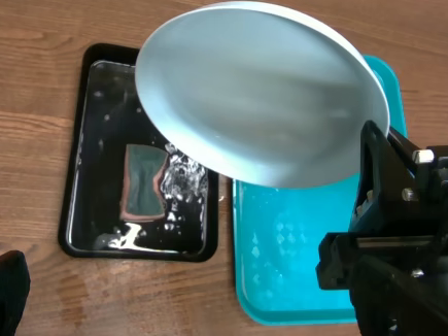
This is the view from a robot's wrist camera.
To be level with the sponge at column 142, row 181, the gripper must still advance 30.1 cm.
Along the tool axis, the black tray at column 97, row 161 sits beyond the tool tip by 30.6 cm.
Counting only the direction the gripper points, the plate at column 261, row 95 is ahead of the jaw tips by 17.3 cm.
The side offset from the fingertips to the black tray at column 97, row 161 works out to 11.9 cm to the left.
